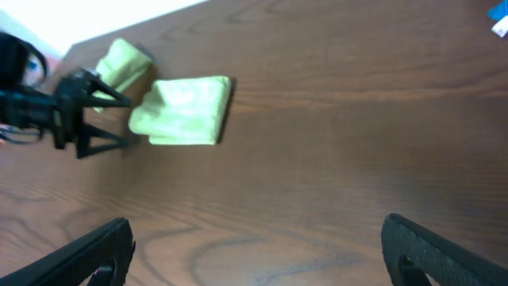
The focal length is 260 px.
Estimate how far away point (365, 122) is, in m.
0.309
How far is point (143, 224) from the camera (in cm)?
38.5
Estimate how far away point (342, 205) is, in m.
0.276
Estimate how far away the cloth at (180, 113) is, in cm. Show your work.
True size ≈ 11.3 cm
Edges: (179, 79), (181, 144)
Size in the image = √((181 - 179)² + (144 - 79)²) = 65 px
Depth = focal length × true size / size in the image = 260 × 11.3 / 65 = 45.2 cm
